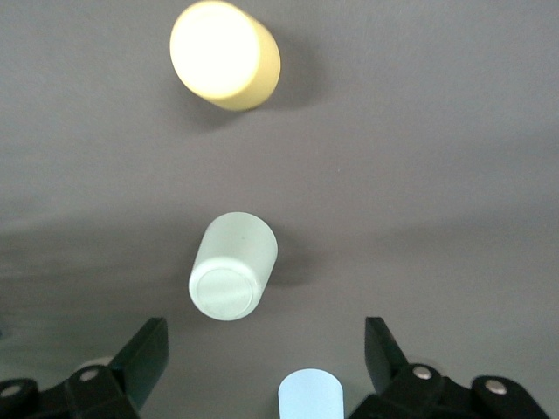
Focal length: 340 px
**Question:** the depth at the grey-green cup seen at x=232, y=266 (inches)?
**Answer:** Looks like 9.8 in.

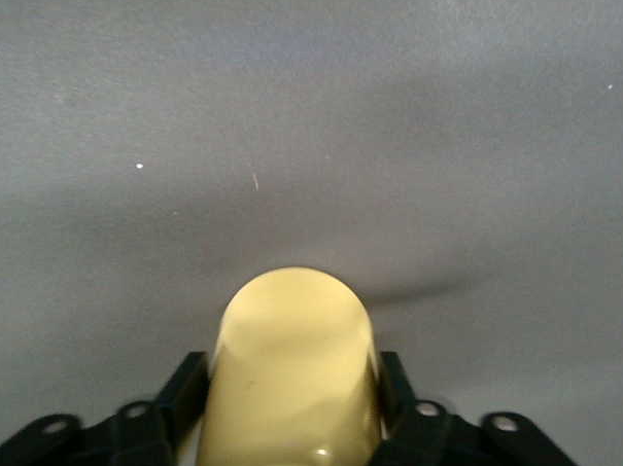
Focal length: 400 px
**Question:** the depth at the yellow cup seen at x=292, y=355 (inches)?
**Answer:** Looks like 5.2 in.

